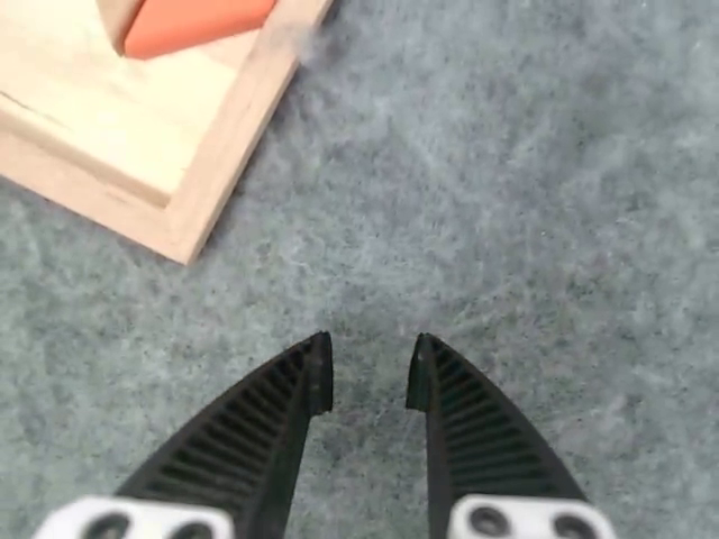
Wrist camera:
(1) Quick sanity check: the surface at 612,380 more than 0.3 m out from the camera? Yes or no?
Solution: No
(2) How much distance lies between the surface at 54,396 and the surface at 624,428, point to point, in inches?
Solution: ~6.1 in
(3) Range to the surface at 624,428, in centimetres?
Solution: I'd estimate 14.9 cm.
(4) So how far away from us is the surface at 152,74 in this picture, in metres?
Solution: Maybe 0.125 m.
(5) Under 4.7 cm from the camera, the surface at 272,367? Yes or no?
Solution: No
